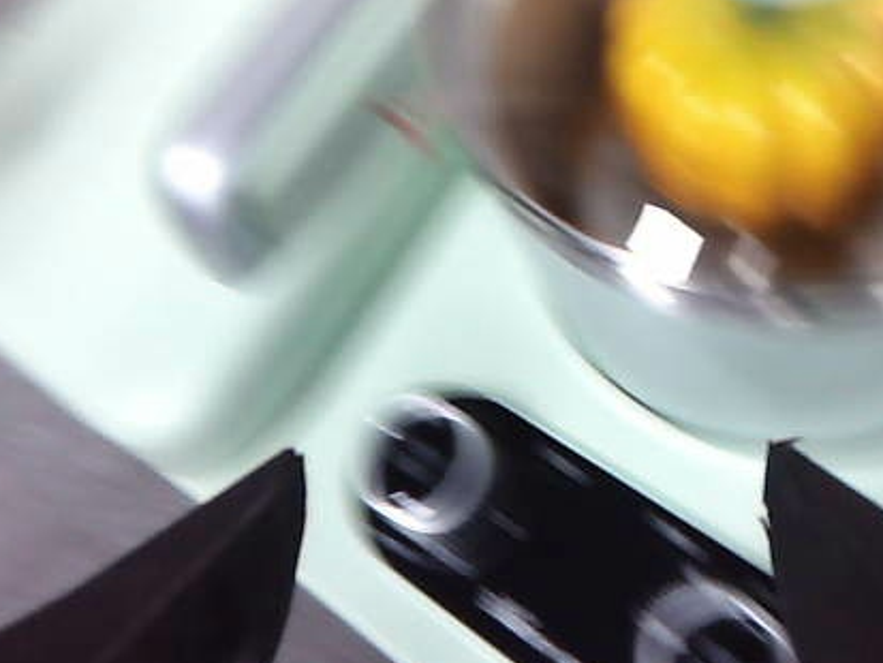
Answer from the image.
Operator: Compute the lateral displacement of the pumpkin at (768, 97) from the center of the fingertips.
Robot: It's 0.058 m to the right.
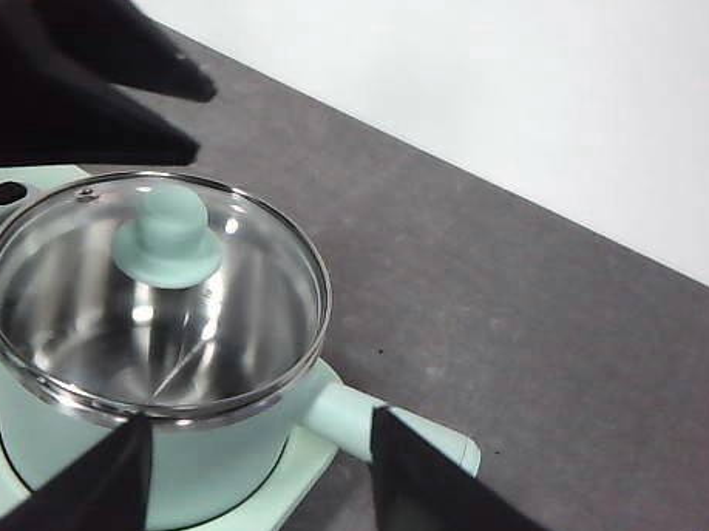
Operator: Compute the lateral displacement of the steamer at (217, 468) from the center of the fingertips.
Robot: It's 0.019 m to the left.
